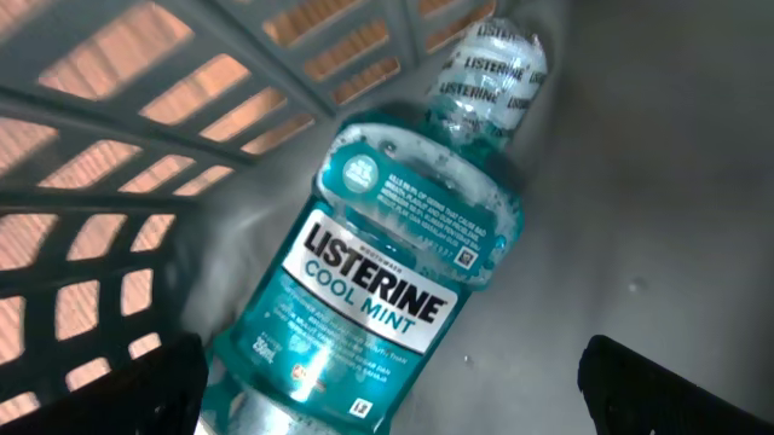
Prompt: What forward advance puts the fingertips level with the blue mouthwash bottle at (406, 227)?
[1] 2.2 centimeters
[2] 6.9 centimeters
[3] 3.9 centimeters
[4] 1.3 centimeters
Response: [3]

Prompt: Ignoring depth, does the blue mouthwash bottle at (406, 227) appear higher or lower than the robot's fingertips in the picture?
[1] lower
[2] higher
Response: [2]

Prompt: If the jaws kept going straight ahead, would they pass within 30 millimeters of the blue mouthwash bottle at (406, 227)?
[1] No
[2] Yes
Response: [2]

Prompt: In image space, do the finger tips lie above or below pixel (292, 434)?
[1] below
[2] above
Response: [2]

